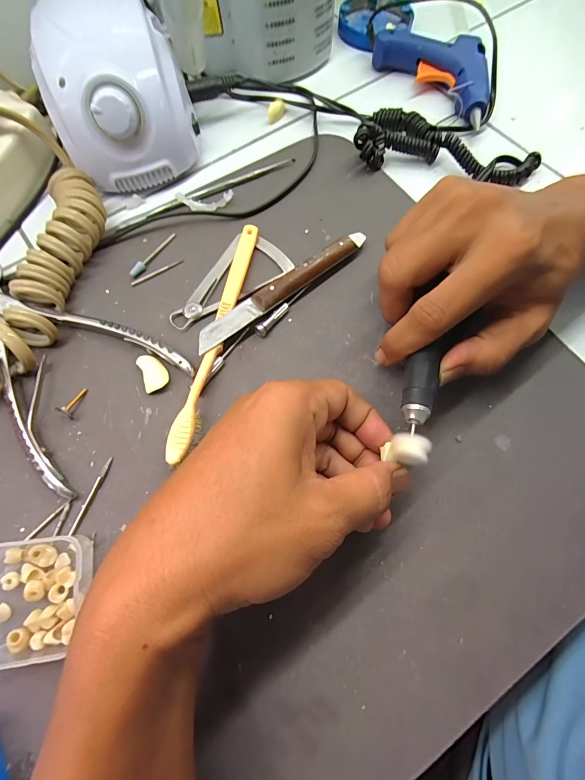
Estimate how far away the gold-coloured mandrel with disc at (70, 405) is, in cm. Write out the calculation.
Edge pixels: (86, 388), (69, 419)
Actual size across the view ≈ 2.3 cm
Size in pixels = √((86 − 69)² + (419 − 388)²) = 35 px
Focal length ≈ 340 px
Depth = focal length × actual size ÷ size in pixels = 340 × 2.3 ÷ 35 = 22.3 cm
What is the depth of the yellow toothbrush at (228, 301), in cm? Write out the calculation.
Edge pixels: (249, 225), (171, 466)
Actual size across the view ≈ 17.3 cm
Size in pixels = √((249 − 171)² + (466 − 225)²) = 253 px
Depth = focal length × actual size ÷ size in pixels = 340 × 17.3 ÷ 253 = 23.2 cm
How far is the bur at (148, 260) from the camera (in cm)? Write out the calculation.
Edge pixels: (174, 233), (130, 277)
Actual size across the view ≈ 4.8 cm
Size in pixels = √((174 − 130)² + (277 − 233)²) = 62 px
Depth = focal length × actual size ÷ size in pixels = 340 × 4.8 ÷ 62 = 26.3 cm
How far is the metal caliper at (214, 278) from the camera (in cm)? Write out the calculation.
Edge pixels: (169, 322), (286, 255)
Actual size across the view ≈ 10.0 cm
Size in pixels = √((286 − 169)² + (322 − 255)²) = 135 px
Depth = focal length × actual size ÷ size in pixels = 340 × 10.0 ÷ 135 = 25.2 cm
